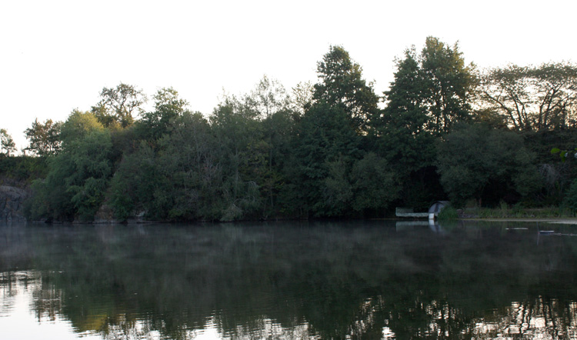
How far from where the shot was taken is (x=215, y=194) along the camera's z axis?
46312mm

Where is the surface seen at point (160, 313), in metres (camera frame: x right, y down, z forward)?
(-2.59, 2.90, 9.55)

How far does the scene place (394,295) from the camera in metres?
10.6

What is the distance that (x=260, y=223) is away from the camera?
1700 inches

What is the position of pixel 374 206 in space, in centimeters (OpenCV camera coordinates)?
(780, 332, 4300)

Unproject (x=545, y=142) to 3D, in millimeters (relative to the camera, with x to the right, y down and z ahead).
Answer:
(21979, -2340, 40500)

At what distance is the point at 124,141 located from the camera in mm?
51844

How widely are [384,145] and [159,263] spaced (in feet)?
101

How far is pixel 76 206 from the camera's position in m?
49.4

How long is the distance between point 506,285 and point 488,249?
23.5ft

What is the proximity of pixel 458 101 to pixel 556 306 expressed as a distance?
120 ft

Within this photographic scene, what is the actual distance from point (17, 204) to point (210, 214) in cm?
3158

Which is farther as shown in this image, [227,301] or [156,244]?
[156,244]

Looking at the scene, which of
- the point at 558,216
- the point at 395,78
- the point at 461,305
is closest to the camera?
the point at 461,305

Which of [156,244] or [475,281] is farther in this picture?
[156,244]

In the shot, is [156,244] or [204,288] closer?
[204,288]

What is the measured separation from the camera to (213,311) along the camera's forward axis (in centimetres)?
955

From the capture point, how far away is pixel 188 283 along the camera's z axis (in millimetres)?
12664

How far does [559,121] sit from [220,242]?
31.3 metres

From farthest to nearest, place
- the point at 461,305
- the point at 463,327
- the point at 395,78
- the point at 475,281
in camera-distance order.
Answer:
the point at 395,78, the point at 475,281, the point at 461,305, the point at 463,327

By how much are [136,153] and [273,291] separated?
132 ft

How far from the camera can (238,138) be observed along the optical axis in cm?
4691

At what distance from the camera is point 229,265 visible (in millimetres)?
15742
